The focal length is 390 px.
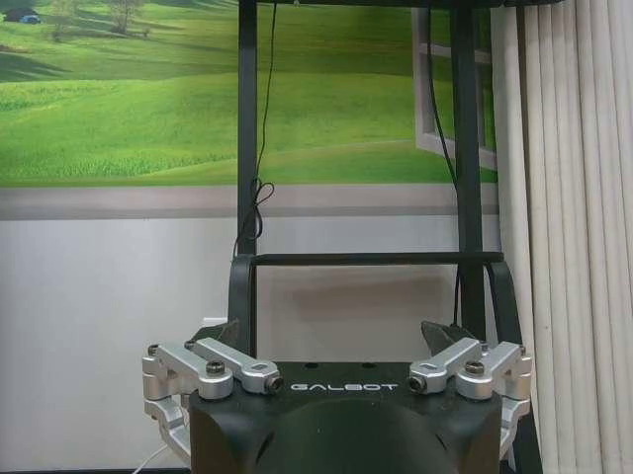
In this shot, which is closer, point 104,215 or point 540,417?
point 540,417

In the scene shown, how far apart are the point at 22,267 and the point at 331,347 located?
83.3cm

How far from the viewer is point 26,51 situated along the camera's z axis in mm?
1037

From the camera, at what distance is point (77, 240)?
39.77 inches

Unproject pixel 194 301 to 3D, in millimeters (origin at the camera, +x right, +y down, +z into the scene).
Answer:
(-303, 161, 1007)

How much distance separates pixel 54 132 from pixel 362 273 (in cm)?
89.9

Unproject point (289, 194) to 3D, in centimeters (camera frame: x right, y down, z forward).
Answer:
(-5.7, -12.1, 102.9)

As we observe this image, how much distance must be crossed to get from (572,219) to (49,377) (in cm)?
134.3

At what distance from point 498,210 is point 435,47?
48.1cm

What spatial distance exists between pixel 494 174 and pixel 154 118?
925mm

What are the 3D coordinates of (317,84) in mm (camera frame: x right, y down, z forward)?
(19, -422, 1047)

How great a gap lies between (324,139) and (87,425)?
3.156 feet

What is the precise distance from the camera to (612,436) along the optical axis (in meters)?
0.866

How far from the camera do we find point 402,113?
1.048 m

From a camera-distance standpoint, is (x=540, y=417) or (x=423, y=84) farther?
(x=423, y=84)

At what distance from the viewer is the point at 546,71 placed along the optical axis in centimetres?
91.6

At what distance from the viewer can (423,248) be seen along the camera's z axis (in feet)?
3.373

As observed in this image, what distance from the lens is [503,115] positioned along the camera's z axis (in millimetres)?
963

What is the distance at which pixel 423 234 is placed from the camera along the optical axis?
3.381ft

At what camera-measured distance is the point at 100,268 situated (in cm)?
100.8
